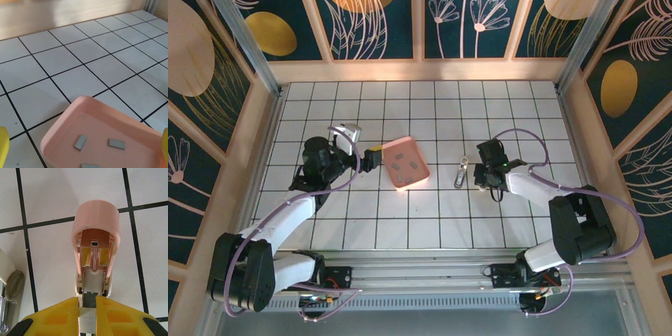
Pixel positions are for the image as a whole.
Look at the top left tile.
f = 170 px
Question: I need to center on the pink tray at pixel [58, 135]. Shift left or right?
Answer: left

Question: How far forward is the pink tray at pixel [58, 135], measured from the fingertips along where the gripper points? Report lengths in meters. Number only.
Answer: 0.146

